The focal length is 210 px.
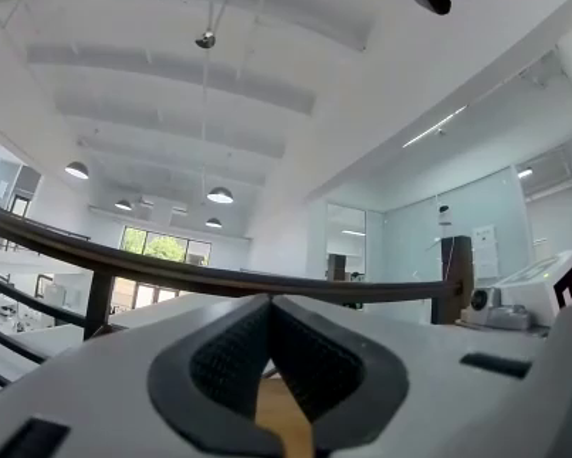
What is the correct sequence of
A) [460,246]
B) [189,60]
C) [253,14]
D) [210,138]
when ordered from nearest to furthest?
[460,246]
[253,14]
[189,60]
[210,138]

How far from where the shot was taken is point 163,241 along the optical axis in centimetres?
633.7

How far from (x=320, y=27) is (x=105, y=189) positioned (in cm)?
776.0

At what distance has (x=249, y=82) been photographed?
9.691ft

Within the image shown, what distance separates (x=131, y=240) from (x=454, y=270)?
7.72 meters

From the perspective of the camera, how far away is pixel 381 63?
1846 mm

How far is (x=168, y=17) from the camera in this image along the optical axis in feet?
5.52

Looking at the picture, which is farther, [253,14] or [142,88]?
[142,88]

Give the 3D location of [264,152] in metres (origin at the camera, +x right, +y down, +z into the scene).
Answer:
(-0.486, -1.773, 4.705)

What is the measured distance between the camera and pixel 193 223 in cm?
659.0

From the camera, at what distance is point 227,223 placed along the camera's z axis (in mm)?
6961

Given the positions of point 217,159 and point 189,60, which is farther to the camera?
point 217,159

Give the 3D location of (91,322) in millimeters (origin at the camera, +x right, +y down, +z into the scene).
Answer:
(-555, 299, 474)

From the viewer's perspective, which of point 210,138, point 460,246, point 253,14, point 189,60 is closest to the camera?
point 460,246

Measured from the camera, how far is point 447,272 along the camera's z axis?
3.878 ft

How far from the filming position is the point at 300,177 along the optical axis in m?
3.89

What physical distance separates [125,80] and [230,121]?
85.97 inches

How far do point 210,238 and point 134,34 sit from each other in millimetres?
5797

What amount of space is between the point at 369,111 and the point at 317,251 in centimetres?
242.4

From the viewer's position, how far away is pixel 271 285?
66.9 cm

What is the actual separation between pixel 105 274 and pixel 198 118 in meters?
4.29

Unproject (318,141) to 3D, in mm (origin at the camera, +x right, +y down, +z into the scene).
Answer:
(553, -1433, 3297)

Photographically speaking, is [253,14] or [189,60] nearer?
[253,14]
